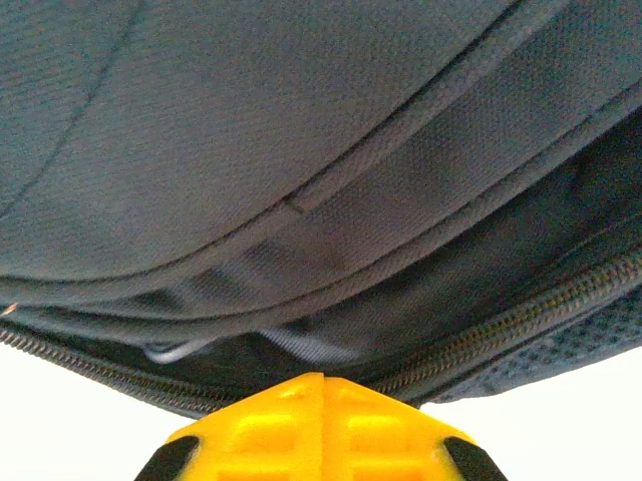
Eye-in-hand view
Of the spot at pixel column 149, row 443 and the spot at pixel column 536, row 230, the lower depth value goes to the spot at pixel column 536, row 230.
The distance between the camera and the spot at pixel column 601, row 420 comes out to 186 millimeters.
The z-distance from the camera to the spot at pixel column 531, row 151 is 76 millimeters.
